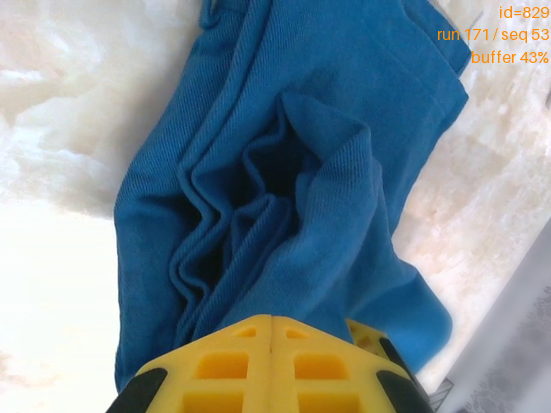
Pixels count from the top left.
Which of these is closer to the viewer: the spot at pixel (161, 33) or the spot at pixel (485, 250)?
The spot at pixel (161, 33).
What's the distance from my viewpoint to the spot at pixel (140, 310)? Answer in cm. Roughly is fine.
~17 cm.
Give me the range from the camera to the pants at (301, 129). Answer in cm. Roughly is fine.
~18 cm.
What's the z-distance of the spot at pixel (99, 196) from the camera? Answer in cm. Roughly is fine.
~18 cm.
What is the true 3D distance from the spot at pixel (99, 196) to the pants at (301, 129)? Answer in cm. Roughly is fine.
~12 cm.
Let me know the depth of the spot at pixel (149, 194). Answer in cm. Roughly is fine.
~17 cm.
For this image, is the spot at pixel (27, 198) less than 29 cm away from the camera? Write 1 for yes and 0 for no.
1
